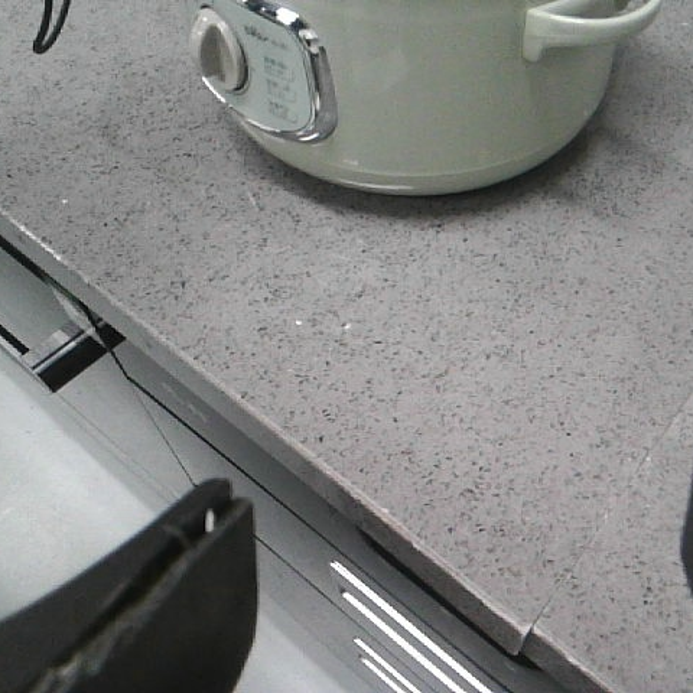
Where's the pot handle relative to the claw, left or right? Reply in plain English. The pot handle? right.
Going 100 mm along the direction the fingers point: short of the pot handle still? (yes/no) Yes.
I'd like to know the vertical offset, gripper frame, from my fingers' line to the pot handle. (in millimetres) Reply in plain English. Roughly 85 mm up.
